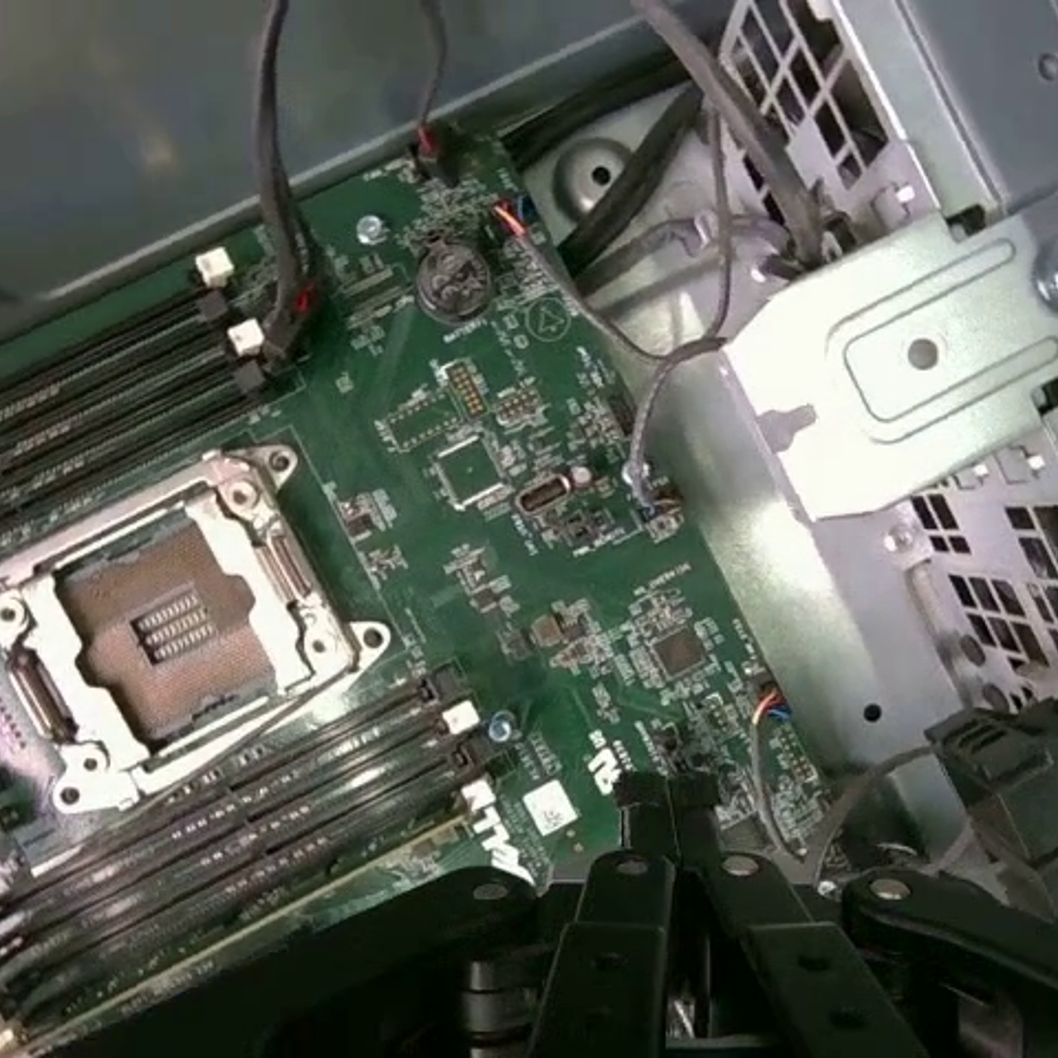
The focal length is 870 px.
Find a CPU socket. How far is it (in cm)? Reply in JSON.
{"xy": [162, 629], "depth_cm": 24.1}
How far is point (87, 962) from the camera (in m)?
0.24
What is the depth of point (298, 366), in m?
0.24
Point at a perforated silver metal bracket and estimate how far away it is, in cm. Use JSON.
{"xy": [902, 362], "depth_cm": 17.5}
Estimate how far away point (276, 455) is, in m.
0.24
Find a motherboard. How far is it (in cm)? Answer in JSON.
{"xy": [305, 638], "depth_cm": 24.1}
